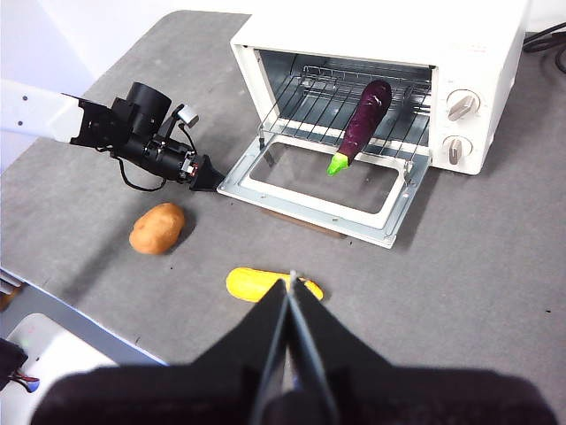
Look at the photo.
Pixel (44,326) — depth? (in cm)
I'd estimate 61.0 cm.
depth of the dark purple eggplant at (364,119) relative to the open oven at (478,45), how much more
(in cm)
I'd say 10.3 cm.
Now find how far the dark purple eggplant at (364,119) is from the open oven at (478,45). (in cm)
Approximately 15.9 cm.
